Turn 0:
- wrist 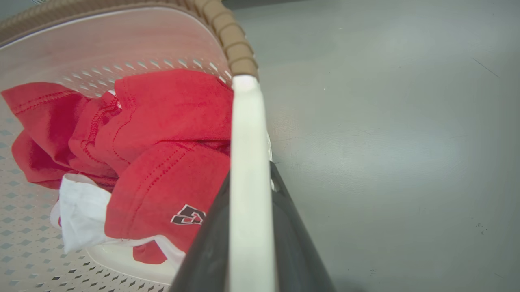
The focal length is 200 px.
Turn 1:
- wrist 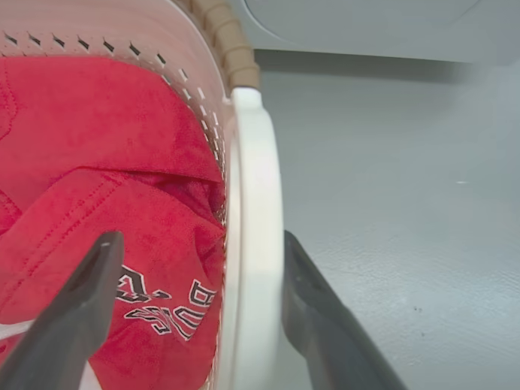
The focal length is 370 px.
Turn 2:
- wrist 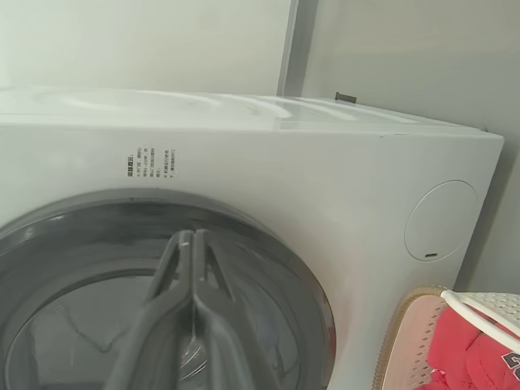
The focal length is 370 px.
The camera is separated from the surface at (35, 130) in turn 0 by 15 centimeters.
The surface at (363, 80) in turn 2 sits 82 centimeters from the camera.
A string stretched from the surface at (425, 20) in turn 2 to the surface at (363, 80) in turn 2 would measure 17 centimeters.
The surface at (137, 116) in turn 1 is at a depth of 14 centimeters.
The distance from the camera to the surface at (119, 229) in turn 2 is 35 centimeters.
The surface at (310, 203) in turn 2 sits 44 centimeters from the camera.
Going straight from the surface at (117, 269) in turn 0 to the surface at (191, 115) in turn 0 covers 21 centimeters.
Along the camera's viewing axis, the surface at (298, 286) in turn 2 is 43 centimeters out.
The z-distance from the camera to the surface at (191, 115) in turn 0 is 14 centimeters.
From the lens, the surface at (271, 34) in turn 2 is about 95 centimeters away.
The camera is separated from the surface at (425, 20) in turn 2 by 67 centimeters.
